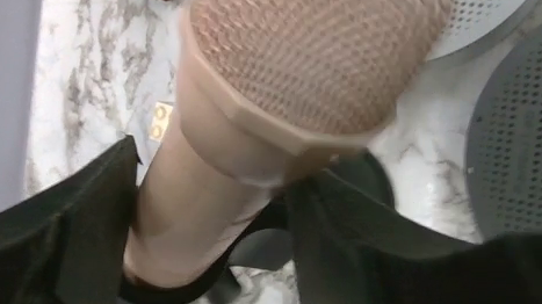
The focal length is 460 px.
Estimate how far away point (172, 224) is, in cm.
12.5
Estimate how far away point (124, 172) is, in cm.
13.0
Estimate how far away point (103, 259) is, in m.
0.110
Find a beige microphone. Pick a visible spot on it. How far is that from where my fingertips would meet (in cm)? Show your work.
Where the fingertips would meet: pixel (211, 154), depth ≈ 14.9 cm
Beige microphone: pixel (324, 7), depth ≈ 7.9 cm
Forward = object depth − fingertip depth = 7.9 − 14.9 = -7.0 cm
Right of the fingertips ≈ 2.3 cm
Down from the fingertips ≈ -3.4 cm
Total distance = √(forward² + right² + down²) = √((-7.0)² + 2.3² + (-3.4)²) = 8.1 cm
